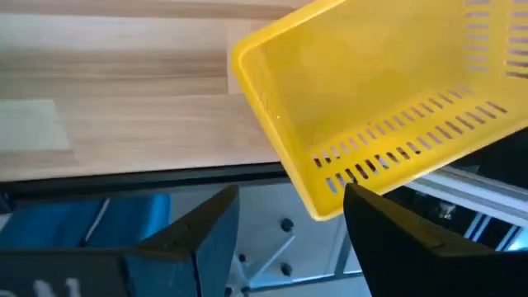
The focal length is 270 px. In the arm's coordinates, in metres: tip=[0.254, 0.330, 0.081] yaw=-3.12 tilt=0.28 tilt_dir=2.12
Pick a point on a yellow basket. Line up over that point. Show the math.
Yellow basket: at (379, 108)
Spot straight below the gripper: (265, 102)
Offset right in the image ≈ 0.089 m
Offset up in the image ≈ -0.012 m
Image right, in the arm's axes = (cos(yaw), sin(yaw)) = (cos(-3.12), sin(-3.12)) = (-1.000, -0.022)
Image up, in the arm's axes = (-sin(yaw), cos(yaw)) = (0.022, -1.000)
Move = offset right * image right + offset up * image up = 0.089 * (-1.000, -0.022) + (-0.012) * (0.022, -1.000) = (-0.089, 0.010) m
Target = tip + move = (0.254, 0.330) + (-0.089, 0.010) = (0.165, 0.340) m
Distance to move = sqrt((-0.089)^2 + 0.010^2) = 0.090 m
Lined up already (within 0.02 m)? 0.090 >= 0.02, so no
